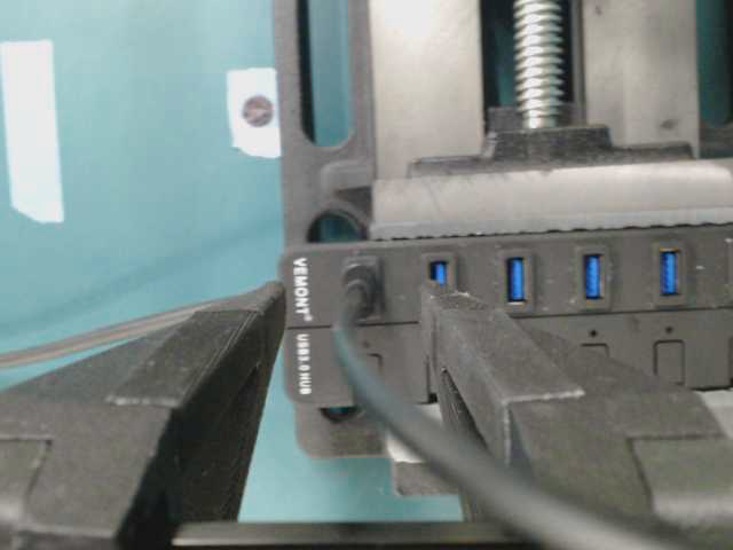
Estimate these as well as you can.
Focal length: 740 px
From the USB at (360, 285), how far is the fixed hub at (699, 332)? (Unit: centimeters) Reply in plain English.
The distance from the USB at (360, 285) to the fixed hub at (699, 332) is 9.5 cm.

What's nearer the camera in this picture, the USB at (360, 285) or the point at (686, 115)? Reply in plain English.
Comparing the USB at (360, 285) with the point at (686, 115), the nearer to the camera is the USB at (360, 285).

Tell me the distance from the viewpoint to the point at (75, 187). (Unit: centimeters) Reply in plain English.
From the viewpoint of this photo, the point at (75, 187) is 26.2 cm away.

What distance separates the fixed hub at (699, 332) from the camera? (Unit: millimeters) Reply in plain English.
Measured from the camera, the fixed hub at (699, 332) is 204 mm away.

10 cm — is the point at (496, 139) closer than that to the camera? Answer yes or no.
No

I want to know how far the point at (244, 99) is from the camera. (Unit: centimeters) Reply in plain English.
Measured from the camera, the point at (244, 99) is 25.8 cm away.

